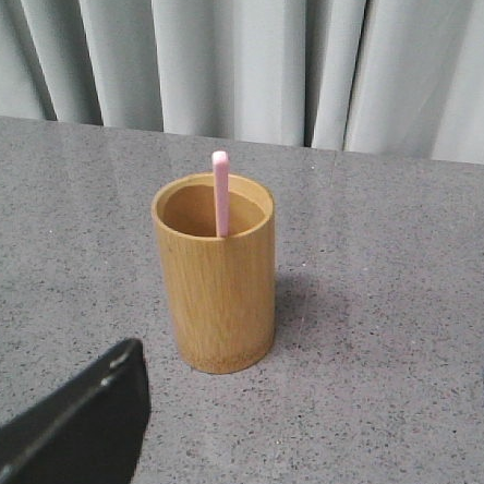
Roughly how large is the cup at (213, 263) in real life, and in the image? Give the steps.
Physical span ~ 14.4 cm
Edges: (213, 177), (213, 372)
Apparent span = 372 - 177 = 195 px
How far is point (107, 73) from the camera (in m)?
0.688
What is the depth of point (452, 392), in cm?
40.3
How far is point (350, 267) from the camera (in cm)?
51.3
